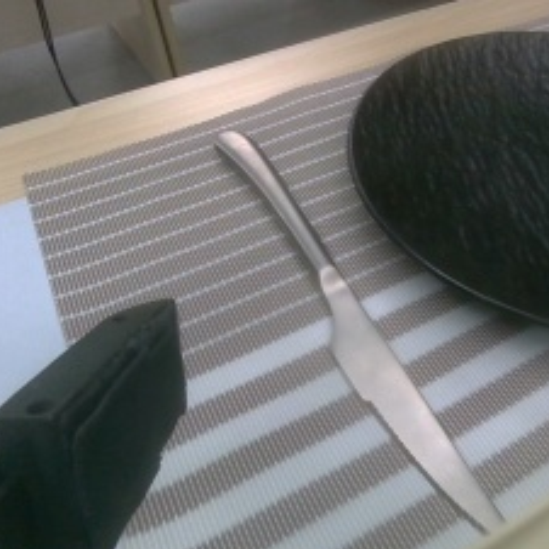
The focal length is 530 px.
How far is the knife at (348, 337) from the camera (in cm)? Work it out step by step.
True span ≈ 1.9 cm
Endpoints: (331, 348), (370, 323)
Apparent span = sqrt((370 - 331)^2 + (348 - 323)^2) = 46 px
Depth = focal length * true span / apparent span = 530 * 1.9 / 46 = 21.9 cm
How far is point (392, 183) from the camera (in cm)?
23.8
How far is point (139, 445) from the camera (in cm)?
7.8
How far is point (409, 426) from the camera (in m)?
0.190
